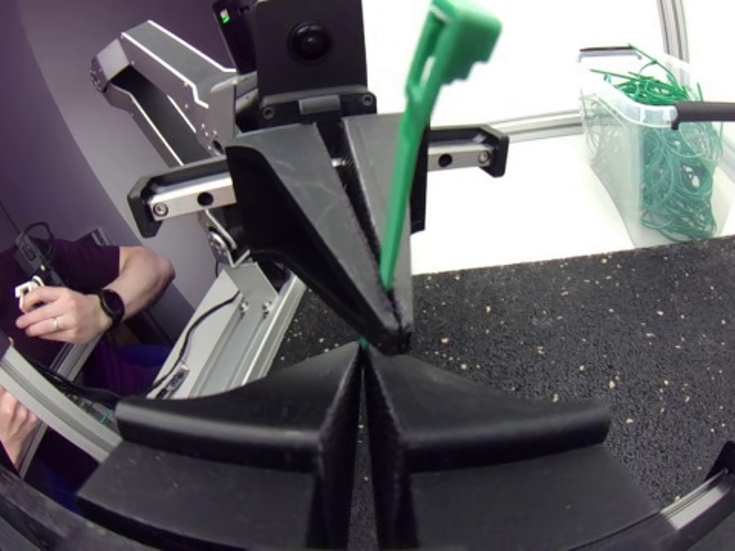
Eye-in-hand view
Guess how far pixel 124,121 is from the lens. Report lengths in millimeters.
1079 millimeters
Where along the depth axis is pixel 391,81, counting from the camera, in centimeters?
60.1 centimeters
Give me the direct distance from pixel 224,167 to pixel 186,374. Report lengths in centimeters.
40.6 centimeters
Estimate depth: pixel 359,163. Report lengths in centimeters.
9.7 centimeters
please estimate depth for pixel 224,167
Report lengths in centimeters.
12.7 centimeters
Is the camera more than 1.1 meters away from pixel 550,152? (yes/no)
no
